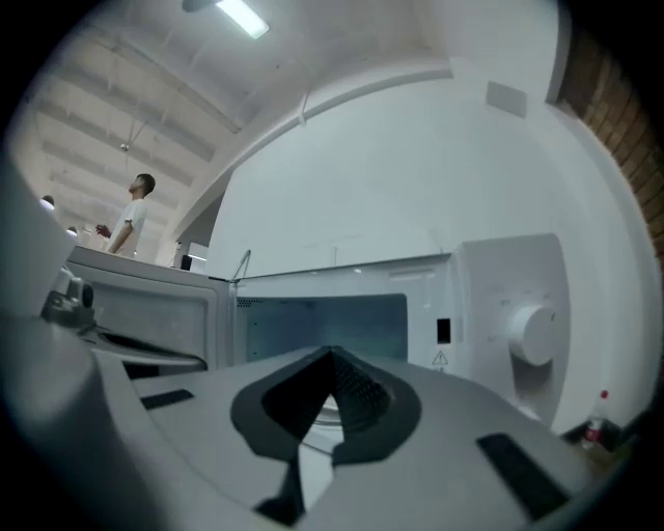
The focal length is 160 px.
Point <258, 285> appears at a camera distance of 22.9 centimetres.
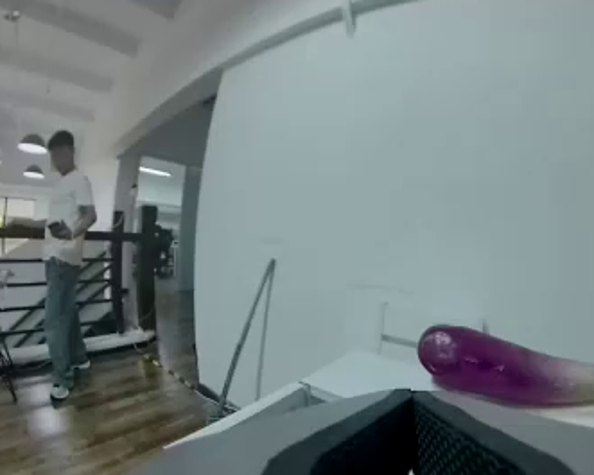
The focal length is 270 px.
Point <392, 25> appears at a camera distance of 95.9 centimetres.
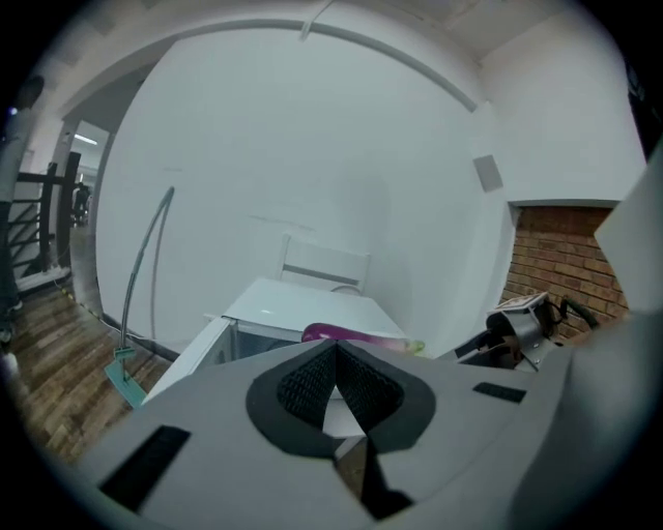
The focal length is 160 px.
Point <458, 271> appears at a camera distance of 77.7 centimetres.
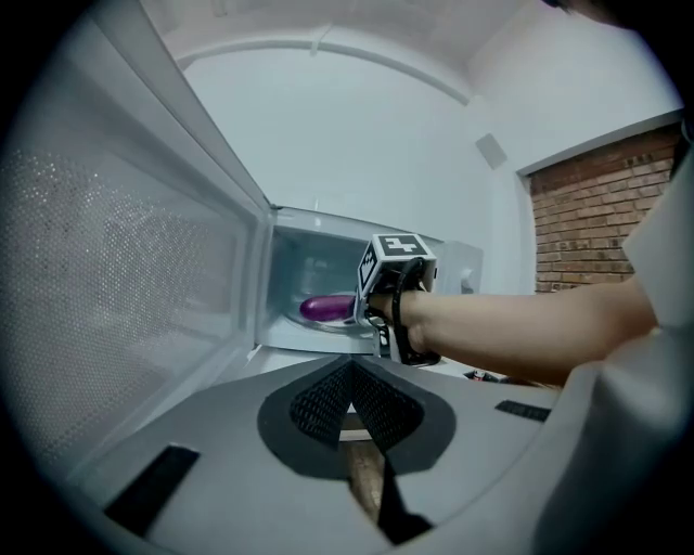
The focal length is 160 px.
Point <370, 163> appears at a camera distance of 62.8 centimetres.
